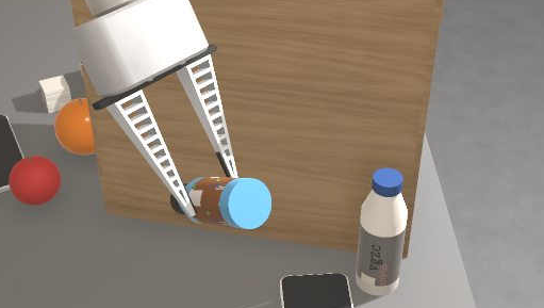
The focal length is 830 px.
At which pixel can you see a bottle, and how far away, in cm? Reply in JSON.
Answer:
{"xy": [227, 201], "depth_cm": 68.9}

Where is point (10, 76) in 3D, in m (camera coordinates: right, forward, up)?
(-0.389, 1.239, 0.116)

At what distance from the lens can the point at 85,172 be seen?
1.066 metres

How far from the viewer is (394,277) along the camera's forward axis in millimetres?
894

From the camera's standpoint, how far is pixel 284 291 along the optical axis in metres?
0.898

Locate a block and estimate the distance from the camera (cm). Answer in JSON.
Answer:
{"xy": [54, 93], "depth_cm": 115.2}

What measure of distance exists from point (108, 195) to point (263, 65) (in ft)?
0.921

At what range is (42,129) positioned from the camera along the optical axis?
1.137 m

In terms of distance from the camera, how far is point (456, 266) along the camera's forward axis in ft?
3.071

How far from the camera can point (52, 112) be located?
1.168 m

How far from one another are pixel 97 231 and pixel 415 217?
378mm

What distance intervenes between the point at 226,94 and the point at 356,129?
0.453 feet

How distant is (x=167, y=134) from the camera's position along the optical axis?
90.6 centimetres

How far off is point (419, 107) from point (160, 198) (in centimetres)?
33.1

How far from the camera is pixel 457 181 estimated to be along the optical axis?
2058 mm

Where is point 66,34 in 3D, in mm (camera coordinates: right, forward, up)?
(-329, 1333, 191)
